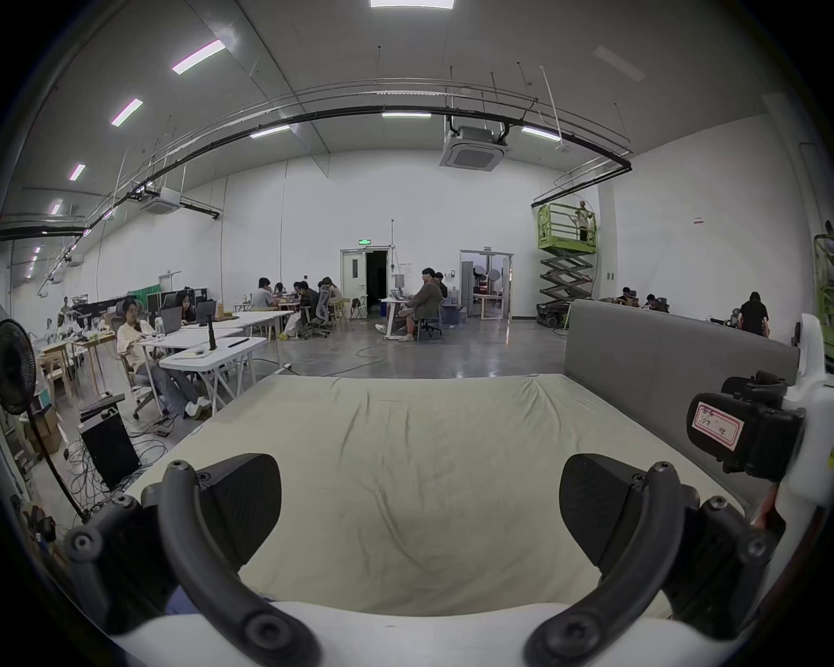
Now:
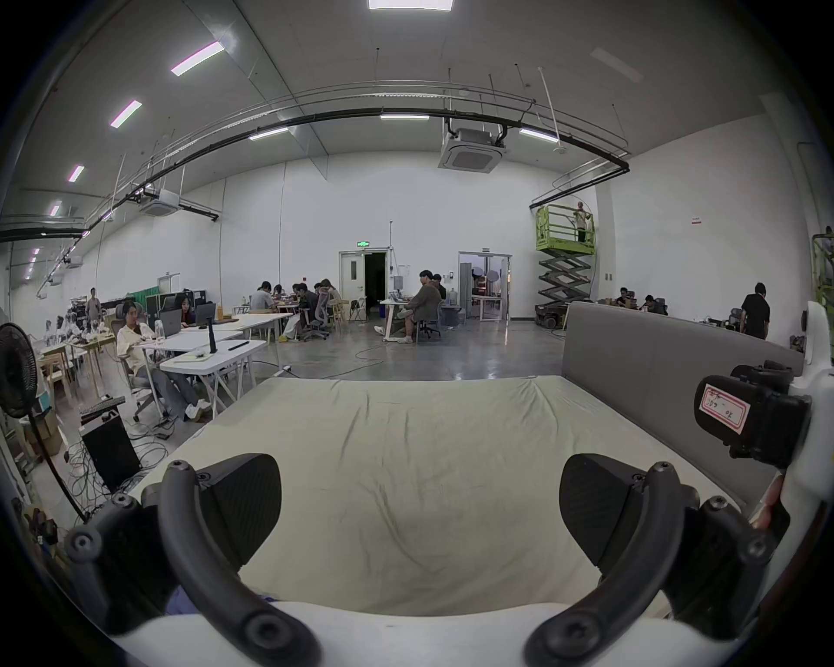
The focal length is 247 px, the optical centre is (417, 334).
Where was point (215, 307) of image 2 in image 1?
[215, 304]
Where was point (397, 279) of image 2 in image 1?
[398, 277]
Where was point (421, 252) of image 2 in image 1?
[422, 250]
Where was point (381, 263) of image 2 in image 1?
[382, 261]
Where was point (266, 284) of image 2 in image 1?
[264, 281]
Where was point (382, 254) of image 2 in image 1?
[383, 252]
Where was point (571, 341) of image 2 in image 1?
[573, 340]
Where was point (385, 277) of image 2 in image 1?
[386, 275]
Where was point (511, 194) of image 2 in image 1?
[513, 192]
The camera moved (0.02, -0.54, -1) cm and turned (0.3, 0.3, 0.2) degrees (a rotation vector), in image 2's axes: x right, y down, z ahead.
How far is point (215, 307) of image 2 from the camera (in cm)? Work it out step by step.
Match in image 1: (215, 304)
Lens distortion: too large to triangulate
Depth ≈ 217.5 cm
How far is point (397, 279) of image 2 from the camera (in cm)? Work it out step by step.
Match in image 1: (398, 277)
Lens distortion: small
Corrected for the turn = (398, 277) rotated by (-0.3, -0.3, -0.2) degrees = (397, 278)
Disparity in y = 278 - 279 = -1 px, too small to triangulate
Depth ≈ 683.3 cm
